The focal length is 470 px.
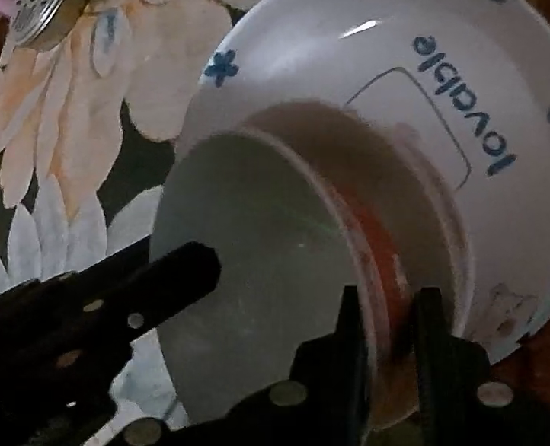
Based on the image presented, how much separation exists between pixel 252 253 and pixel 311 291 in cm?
2.5

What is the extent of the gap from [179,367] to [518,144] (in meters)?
0.157

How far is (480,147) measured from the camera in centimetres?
17.5

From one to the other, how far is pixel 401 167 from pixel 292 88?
0.111 metres

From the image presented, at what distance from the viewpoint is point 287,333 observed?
0.158 metres

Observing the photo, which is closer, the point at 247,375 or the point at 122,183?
the point at 247,375

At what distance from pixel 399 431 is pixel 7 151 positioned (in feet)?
1.569

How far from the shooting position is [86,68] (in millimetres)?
389

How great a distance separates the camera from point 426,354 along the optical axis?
3.48 inches

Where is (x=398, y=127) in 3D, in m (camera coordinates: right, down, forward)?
(0.053, -0.042, 0.195)

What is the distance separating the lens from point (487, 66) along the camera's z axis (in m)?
0.171

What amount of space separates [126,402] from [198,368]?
7.94 inches

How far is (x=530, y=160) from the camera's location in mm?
160

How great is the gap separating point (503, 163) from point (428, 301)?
3.59 inches

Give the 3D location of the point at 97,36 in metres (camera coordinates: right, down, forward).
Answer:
(-0.171, -0.163, 0.386)

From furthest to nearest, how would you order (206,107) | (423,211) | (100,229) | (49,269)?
(49,269) > (100,229) > (206,107) > (423,211)

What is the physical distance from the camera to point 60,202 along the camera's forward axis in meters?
0.388

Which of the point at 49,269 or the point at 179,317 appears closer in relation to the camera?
the point at 179,317

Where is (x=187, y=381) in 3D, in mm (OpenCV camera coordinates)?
(-34, 58, 166)

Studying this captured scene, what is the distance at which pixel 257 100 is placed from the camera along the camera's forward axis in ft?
0.748

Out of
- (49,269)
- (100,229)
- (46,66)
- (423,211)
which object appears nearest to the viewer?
(423,211)

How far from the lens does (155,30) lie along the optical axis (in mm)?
340

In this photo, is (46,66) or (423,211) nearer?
(423,211)
